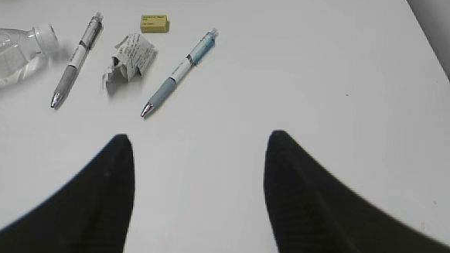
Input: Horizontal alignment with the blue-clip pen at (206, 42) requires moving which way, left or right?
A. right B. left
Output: A
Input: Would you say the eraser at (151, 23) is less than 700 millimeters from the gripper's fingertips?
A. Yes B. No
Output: A
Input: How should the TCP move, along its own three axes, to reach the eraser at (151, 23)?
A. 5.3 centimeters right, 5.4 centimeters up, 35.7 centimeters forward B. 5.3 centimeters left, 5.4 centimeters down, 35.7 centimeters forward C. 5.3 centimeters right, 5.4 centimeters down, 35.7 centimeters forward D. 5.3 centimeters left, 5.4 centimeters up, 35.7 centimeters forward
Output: B
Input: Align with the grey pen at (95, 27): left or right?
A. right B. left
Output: B
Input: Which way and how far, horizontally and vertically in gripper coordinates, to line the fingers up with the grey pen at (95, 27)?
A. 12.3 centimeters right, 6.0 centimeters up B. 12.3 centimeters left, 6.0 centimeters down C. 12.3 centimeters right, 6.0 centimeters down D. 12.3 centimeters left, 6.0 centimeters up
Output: B
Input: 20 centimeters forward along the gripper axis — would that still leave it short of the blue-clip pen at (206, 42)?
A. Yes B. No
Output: A
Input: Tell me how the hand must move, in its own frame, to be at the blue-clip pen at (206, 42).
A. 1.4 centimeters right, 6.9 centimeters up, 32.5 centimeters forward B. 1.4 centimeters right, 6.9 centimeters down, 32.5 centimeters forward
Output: B
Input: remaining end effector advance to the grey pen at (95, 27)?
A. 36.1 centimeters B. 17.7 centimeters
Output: A
